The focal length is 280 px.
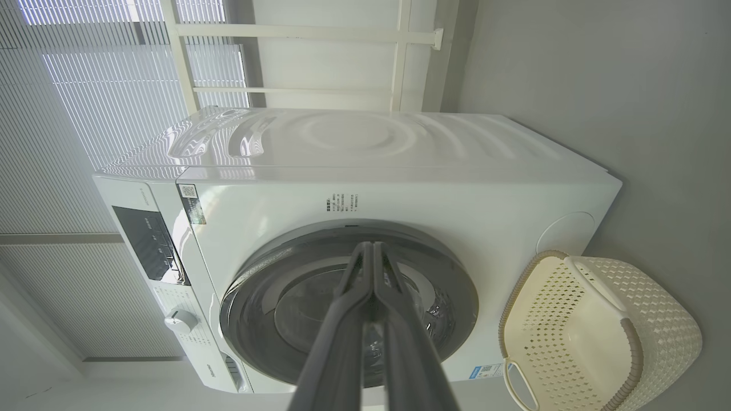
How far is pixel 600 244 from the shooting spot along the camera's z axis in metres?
0.514

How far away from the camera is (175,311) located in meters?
0.530

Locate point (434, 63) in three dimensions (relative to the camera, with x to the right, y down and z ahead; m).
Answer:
(0.306, -0.696, 1.174)

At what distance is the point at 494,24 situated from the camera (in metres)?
0.858

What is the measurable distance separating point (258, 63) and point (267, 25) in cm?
15.2

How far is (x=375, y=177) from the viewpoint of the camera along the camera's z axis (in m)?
0.420

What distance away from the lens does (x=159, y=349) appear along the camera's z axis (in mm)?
2077

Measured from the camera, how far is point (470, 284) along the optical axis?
0.484 m

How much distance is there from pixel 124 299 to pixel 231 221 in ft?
6.552

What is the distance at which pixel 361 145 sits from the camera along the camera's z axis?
0.536 metres

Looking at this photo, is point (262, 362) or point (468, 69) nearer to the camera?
point (262, 362)

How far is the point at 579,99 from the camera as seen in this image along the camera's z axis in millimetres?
559

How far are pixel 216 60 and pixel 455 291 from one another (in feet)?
4.226

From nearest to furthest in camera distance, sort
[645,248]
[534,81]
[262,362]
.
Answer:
[645,248]
[262,362]
[534,81]

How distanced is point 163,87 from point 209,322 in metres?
1.187

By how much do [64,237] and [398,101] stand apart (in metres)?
1.985

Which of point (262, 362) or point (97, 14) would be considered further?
point (97, 14)

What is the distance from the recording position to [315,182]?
0.405 m

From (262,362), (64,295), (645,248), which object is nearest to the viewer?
(645,248)

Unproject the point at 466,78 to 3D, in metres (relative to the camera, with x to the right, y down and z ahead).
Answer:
(0.396, -0.567, 1.055)

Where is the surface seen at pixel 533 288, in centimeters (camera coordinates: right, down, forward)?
(33.7, 12.2, 54.4)

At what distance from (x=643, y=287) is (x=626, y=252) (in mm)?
105

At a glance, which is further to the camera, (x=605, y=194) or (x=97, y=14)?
(x=97, y=14)
